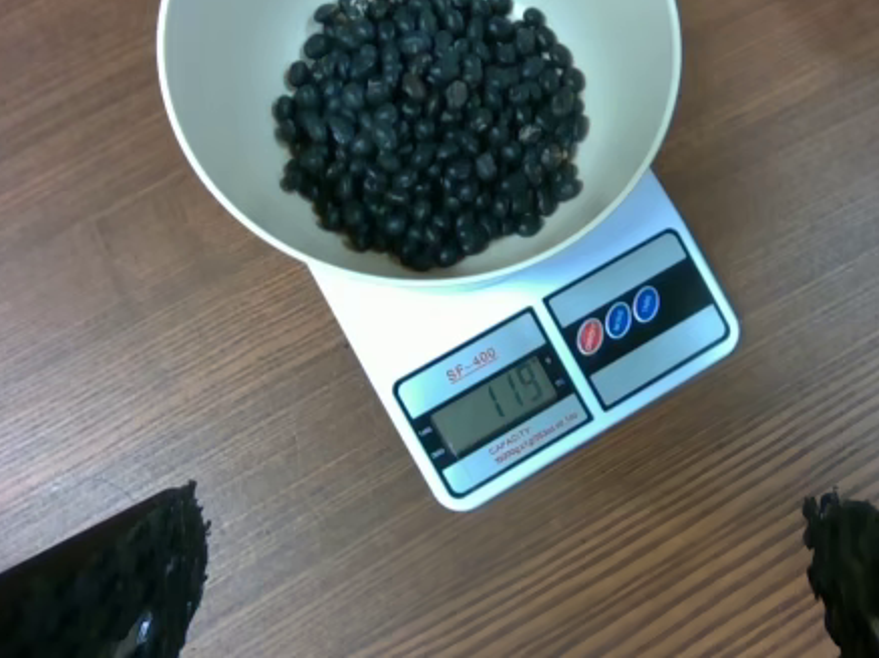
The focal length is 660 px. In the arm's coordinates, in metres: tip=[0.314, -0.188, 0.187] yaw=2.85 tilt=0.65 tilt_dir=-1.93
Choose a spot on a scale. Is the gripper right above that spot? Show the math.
Scale: at (505, 401)
Going straight down, the gripper lands at: (496, 458)
Offset right in the picture ~ 0.003 m
Offset up in the picture ~ 0.024 m
Picture right, in the arm's axes = (cos(yaw), sin(yaw)) = (cos(2.85), sin(2.85)) = (-0.958, 0.287)
Picture up, in the arm's axes = (-sin(yaw), cos(yaw)) = (-0.287, -0.958)
Move = offset right * picture right + offset up * picture up = 0.003 * (-0.958, 0.287) + 0.024 * (-0.287, -0.958) = (-0.010, -0.022) m
Goal = tip + move = (0.314, -0.188) + (-0.010, -0.022) = (0.304, -0.210) m
Distance to move = sqrt((-0.010)**2 + (-0.022)**2) = 0.024 m
Lined up (within 0.02 m)? 0.024 >= 0.02, so no
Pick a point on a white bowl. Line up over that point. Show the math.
White bowl: at (210, 135)
Going straight down, the gripper lands at: (496, 458)
Offset right in the picture ~ -0.098 m
Offset up in the picture ~ 0.106 m
Picture right, in the arm's axes = (cos(yaw), sin(yaw)) = (cos(2.85), sin(2.85)) = (-0.958, 0.287)
Picture up, in the arm's axes = (-sin(yaw), cos(yaw)) = (-0.287, -0.958)
Move = offset right * picture right + offset up * picture up = -0.098 * (-0.958, 0.287) + 0.106 * (-0.287, -0.958) = (0.063, -0.130) m
Goal = tip + move = (0.314, -0.188) + (0.063, -0.130) = (0.377, -0.318) m
Distance to move = sqrt(0.063**2 + (-0.130)**2) = 0.144 m
Lined up to begin with (within 0.02 m)? 0.144 >= 0.02, so no
